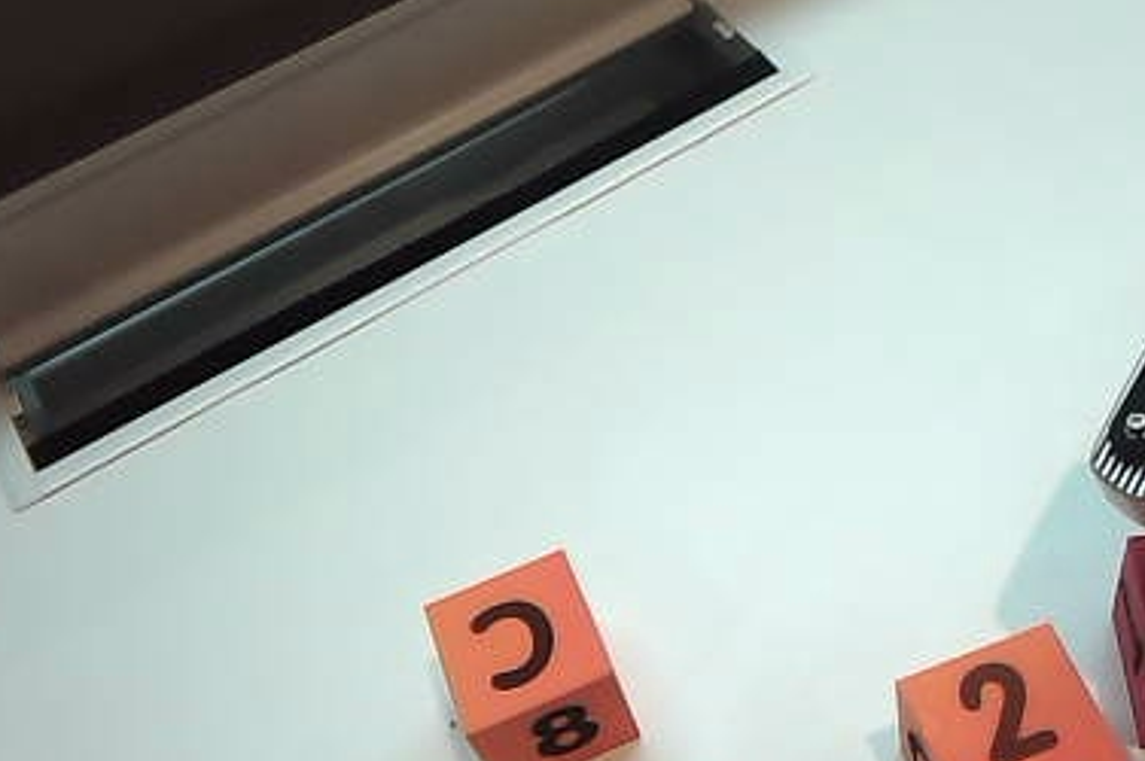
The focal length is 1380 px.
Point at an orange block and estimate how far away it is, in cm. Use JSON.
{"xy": [528, 671], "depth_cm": 43.6}
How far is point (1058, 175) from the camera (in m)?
0.593
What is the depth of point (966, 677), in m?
0.413
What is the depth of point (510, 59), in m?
0.680
